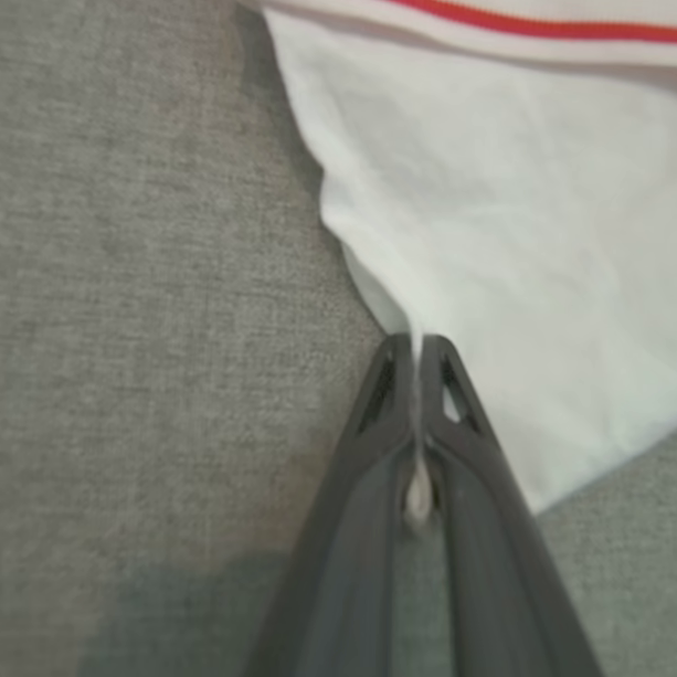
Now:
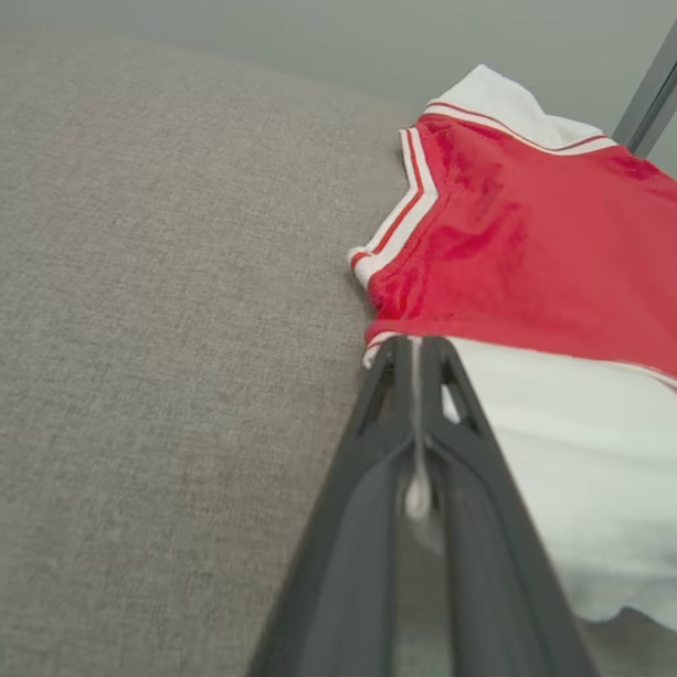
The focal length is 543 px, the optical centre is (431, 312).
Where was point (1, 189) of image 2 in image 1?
out of view
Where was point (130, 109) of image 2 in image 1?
out of view
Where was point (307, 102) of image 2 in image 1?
out of view
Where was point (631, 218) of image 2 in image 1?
out of view
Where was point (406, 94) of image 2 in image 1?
out of view
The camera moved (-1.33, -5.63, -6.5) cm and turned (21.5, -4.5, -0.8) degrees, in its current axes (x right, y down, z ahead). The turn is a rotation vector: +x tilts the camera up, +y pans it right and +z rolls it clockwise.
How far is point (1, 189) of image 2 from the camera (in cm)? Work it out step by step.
Same point in image 1: out of view, so can't triangulate
Estimated depth: about 23.1 cm
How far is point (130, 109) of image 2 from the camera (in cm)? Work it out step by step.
Same point in image 1: out of view, so can't triangulate
Estimated depth: about 30.4 cm
